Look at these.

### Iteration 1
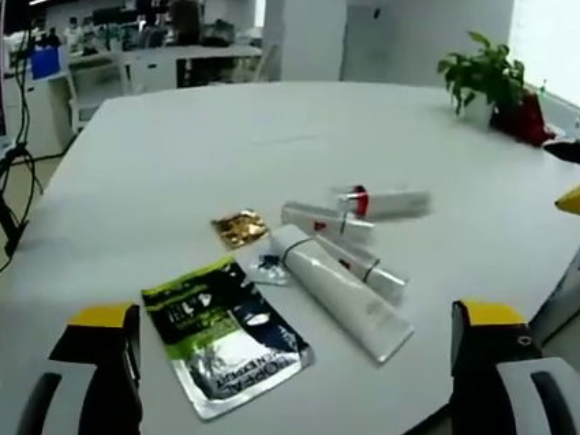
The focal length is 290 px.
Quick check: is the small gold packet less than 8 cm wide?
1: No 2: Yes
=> 2
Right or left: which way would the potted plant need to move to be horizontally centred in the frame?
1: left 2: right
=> 1

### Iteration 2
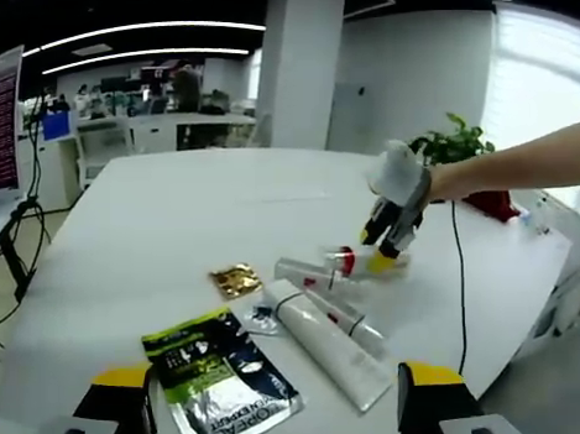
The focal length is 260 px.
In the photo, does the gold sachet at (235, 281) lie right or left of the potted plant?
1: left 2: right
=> 1
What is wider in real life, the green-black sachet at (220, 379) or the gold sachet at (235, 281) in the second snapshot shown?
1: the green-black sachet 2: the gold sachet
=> 1
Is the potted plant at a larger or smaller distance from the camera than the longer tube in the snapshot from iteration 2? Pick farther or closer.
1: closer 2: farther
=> 2
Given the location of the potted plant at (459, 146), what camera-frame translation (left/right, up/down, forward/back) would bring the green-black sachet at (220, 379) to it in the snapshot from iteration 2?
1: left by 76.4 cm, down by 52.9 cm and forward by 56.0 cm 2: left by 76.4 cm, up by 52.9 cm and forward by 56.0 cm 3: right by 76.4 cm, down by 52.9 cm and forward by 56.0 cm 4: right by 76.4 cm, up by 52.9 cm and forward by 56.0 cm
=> 4
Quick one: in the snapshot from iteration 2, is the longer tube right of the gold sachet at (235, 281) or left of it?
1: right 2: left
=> 1
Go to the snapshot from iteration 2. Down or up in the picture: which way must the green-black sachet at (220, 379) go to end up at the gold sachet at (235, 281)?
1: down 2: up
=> 2
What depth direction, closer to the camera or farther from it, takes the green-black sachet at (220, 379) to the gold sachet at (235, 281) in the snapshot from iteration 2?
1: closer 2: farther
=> 2
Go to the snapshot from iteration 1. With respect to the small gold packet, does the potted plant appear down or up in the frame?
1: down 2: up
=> 2
